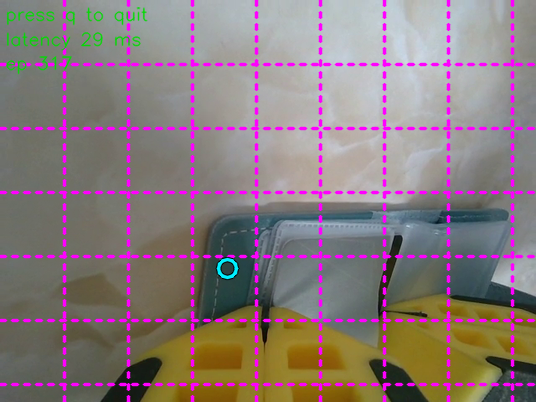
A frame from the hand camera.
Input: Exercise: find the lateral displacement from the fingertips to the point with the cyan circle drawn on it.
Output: Left 0.010 m
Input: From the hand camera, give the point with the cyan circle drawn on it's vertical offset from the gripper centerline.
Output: Up 0.020 m
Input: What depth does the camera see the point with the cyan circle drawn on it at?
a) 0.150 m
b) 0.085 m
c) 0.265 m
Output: b)
